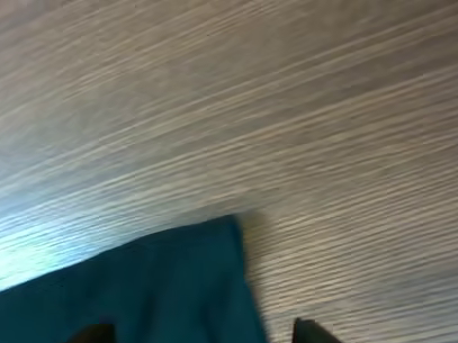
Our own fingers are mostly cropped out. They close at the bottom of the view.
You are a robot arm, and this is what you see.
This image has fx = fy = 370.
Question: Am I, at my fingertips, closer than 23 cm to the garment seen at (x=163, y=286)?
Answer: Yes

